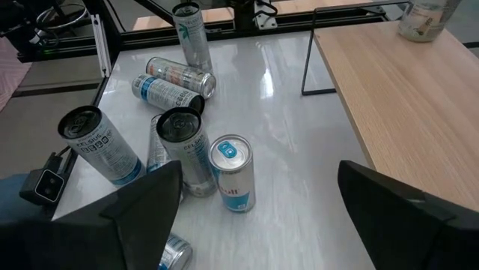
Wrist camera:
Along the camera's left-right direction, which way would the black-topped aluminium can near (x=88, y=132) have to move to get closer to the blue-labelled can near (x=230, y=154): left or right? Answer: Right.
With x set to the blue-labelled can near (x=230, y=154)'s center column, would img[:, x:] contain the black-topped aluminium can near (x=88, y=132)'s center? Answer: No.
